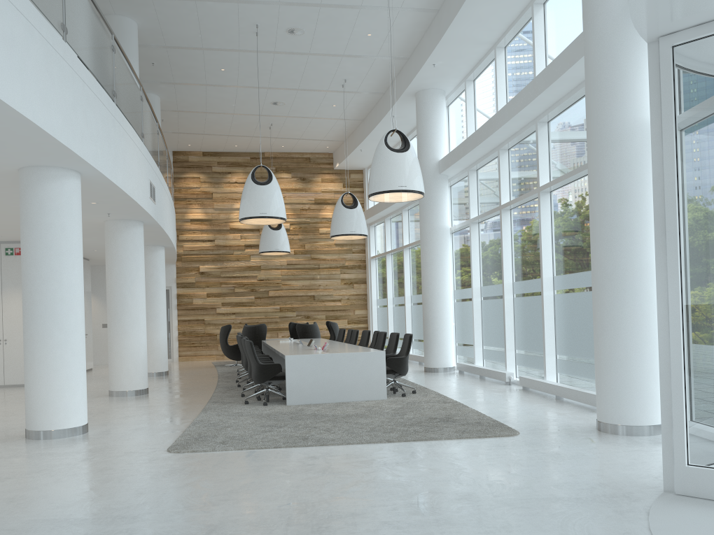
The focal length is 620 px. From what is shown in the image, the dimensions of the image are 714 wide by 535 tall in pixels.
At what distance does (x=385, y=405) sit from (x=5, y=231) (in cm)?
827

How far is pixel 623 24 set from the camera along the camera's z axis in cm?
639

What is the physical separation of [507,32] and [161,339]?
9904 mm

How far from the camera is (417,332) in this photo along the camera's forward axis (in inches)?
665

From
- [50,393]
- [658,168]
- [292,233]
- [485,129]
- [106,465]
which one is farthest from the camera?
[292,233]

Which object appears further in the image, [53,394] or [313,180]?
[313,180]

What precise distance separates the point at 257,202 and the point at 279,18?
132 inches

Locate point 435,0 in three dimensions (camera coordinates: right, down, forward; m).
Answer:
(1.35, -4.61, 11.08)

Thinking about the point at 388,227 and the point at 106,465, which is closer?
the point at 106,465

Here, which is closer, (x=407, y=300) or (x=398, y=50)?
(x=398, y=50)

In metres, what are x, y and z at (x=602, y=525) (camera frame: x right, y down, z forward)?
(1.45, 1.53, 3.58)

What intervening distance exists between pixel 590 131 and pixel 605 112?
0.25 m

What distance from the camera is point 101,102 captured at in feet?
25.4

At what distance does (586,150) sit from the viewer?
865 cm

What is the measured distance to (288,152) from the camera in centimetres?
2060

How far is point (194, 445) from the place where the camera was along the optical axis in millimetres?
6215

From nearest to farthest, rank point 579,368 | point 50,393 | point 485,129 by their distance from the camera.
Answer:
point 50,393
point 579,368
point 485,129

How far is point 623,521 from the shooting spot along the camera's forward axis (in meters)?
3.64

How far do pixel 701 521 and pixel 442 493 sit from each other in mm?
1614

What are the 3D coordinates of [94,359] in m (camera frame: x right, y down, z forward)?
(-8.16, 2.85, 19.12)

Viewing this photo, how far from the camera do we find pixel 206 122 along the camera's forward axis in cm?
1726

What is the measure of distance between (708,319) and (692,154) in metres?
1.11

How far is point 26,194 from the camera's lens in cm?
712
